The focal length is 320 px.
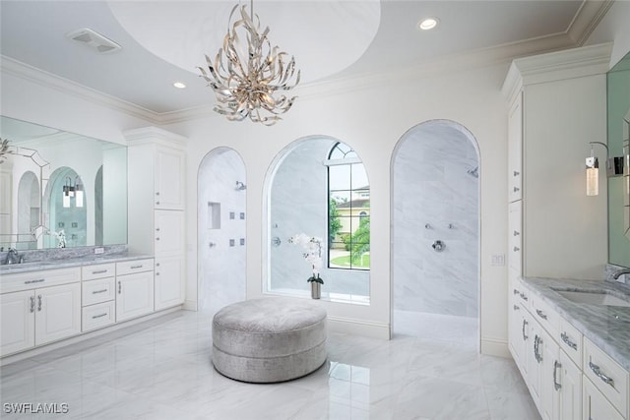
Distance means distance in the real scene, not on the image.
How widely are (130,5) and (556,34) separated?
3638 millimetres

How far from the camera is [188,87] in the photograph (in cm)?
403

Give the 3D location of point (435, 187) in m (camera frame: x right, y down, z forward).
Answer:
(1.78, -0.33, 4.78)

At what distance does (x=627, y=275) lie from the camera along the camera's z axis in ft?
6.91

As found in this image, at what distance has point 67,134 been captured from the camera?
12.8 ft

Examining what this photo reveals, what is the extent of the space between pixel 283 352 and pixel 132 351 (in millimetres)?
1752

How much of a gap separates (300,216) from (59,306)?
3889 millimetres

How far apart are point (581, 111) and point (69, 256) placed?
5311 millimetres

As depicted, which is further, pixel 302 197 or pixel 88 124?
pixel 302 197

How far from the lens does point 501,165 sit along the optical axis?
10.4ft

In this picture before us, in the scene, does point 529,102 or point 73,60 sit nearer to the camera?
point 529,102

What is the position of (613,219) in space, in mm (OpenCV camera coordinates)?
(2109, 69, 2279)

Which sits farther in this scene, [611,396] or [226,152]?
[226,152]

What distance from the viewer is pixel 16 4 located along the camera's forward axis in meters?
2.48

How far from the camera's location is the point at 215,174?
520cm

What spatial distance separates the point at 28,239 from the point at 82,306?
96 centimetres

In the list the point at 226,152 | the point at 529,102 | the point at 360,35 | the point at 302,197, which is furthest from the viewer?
the point at 302,197

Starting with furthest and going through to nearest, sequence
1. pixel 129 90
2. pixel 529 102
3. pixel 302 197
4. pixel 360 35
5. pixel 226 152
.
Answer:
pixel 302 197
pixel 226 152
pixel 129 90
pixel 360 35
pixel 529 102

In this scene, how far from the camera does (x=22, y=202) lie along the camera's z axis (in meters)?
3.47

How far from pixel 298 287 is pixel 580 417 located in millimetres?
5136

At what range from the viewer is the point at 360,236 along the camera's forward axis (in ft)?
19.8

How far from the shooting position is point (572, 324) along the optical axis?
1.47 meters

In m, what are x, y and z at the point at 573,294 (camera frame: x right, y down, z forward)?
(1.68, 0.55, 2.09)
